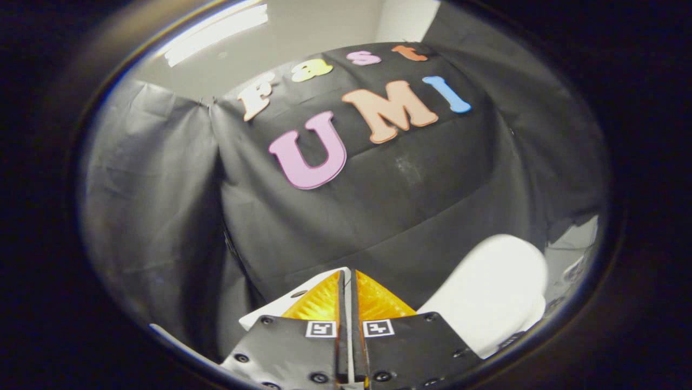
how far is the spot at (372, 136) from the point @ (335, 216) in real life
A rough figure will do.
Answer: Around 36 centimetres
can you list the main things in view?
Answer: colourful letters, black cloth, gripper fingers, a white rounded object, a ceiling light
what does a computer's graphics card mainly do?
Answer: it mainly processes and draws the images shown on the screen.
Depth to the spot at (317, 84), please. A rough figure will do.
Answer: Around 61 centimetres
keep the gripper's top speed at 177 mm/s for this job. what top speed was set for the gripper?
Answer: the top speed was set at 177 mm/s.
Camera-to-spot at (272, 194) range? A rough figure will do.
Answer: Around 63 centimetres
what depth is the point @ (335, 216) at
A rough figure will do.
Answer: Around 62 centimetres
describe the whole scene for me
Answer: a fisheye view looks past a gripper with yellow-orange fingers and small black and white markers. behind it is wrinkled black cloth with colourful letters on it, and a bright light shows at the top. a smooth white object sits to the right of the gripper.
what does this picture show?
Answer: it's a round fisheye shot of a gripper in front of black cloth with colourful letters on it.
